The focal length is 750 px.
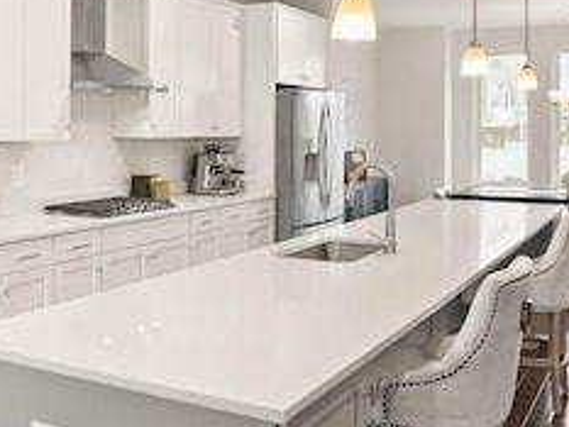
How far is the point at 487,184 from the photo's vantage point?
8.68 metres

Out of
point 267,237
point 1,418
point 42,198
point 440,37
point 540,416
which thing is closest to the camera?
point 1,418

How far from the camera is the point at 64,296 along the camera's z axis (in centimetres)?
397

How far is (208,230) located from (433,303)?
9.93ft

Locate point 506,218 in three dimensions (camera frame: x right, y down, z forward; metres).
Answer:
(1.27, 0.01, 4.37)

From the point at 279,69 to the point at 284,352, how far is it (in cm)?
437

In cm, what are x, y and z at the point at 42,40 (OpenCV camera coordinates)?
(-136, -98, 409)

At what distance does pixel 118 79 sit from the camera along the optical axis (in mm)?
4522

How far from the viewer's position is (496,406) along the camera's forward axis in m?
2.24

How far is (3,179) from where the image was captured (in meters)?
4.31

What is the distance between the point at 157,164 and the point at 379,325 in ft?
12.6

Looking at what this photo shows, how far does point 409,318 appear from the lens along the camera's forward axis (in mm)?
2110

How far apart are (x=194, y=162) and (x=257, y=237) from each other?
2.62ft

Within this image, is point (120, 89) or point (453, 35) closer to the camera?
point (120, 89)

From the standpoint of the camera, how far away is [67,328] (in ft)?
6.45

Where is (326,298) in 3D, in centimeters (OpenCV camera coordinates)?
(12, 25, 233)

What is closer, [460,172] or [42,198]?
[42,198]

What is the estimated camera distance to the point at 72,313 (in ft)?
6.95

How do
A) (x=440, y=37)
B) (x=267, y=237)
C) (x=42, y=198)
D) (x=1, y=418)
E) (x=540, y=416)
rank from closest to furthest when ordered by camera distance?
(x=1, y=418) → (x=540, y=416) → (x=42, y=198) → (x=267, y=237) → (x=440, y=37)

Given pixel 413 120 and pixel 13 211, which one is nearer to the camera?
pixel 13 211

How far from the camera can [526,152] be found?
9332mm

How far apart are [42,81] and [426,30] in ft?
21.3

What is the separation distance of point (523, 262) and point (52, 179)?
324cm
